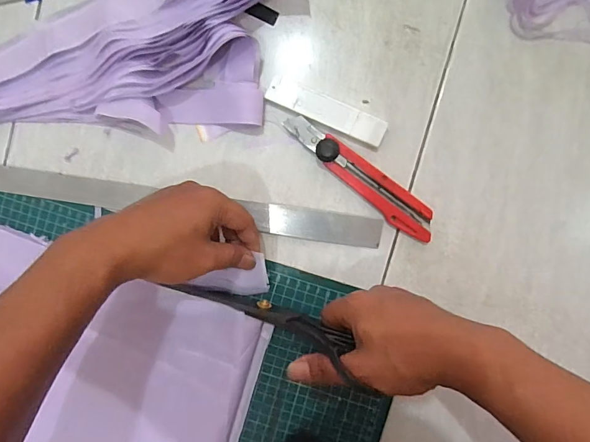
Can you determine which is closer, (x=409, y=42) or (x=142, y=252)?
(x=142, y=252)

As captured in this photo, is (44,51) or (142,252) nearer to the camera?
(142,252)

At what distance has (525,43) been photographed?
1.206 feet

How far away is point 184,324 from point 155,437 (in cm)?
12.2

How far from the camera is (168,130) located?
387 millimetres

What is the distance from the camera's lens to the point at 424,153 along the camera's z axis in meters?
0.382

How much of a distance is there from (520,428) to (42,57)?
0.491 meters

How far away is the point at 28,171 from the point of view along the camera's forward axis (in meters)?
0.401

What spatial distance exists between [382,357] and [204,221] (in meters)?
0.163

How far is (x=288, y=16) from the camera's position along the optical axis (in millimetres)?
377

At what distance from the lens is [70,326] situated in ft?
0.790

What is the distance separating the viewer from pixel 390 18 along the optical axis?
0.372m

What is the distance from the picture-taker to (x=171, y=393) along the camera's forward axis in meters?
0.387

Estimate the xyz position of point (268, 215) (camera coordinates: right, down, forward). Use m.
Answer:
(-0.027, -0.005, 0.390)

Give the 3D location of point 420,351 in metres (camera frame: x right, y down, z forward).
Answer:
(0.086, 0.089, 0.274)

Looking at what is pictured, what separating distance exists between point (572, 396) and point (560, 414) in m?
0.016

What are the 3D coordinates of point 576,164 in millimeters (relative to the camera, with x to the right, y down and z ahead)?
(257, -52, 372)

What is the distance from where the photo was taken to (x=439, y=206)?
0.381 metres

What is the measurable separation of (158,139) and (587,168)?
1.327ft

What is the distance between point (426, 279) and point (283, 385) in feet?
0.578
